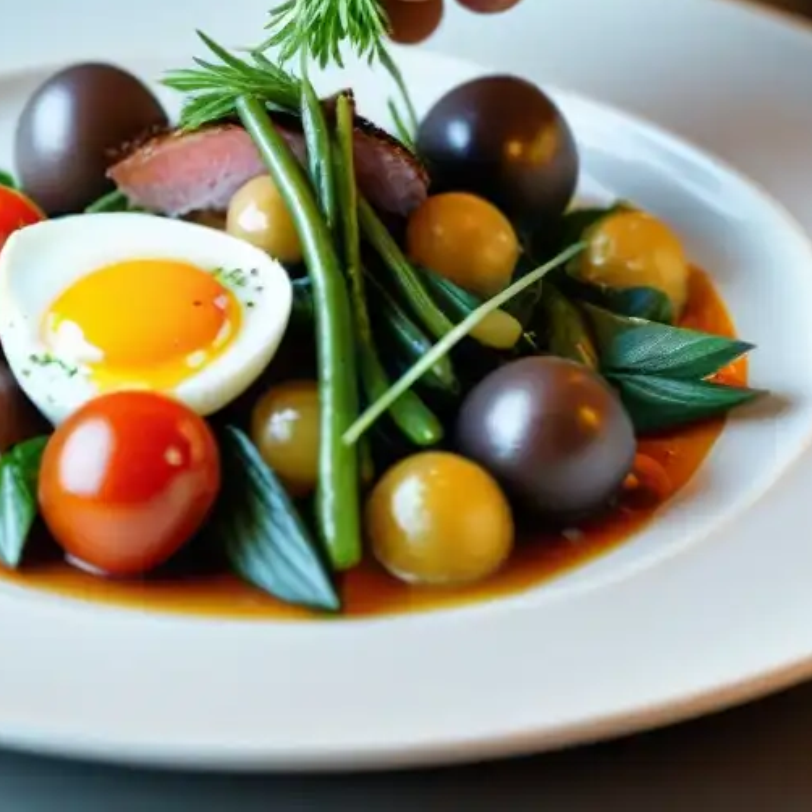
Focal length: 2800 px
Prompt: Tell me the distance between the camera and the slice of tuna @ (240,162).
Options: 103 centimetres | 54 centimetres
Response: 54 centimetres

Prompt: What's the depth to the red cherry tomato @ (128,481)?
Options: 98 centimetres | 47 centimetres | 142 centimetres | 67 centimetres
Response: 47 centimetres

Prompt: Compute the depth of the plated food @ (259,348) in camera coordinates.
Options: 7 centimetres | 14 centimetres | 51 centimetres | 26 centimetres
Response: 51 centimetres

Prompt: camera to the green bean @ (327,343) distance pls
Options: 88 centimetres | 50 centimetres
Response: 50 centimetres

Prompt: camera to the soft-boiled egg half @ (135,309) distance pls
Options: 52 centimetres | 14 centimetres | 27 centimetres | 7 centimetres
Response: 52 centimetres

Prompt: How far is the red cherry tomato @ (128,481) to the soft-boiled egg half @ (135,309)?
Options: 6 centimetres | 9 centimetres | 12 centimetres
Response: 6 centimetres

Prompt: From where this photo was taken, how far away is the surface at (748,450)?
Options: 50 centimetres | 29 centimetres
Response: 50 centimetres

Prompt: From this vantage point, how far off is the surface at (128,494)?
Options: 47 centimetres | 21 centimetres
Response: 47 centimetres

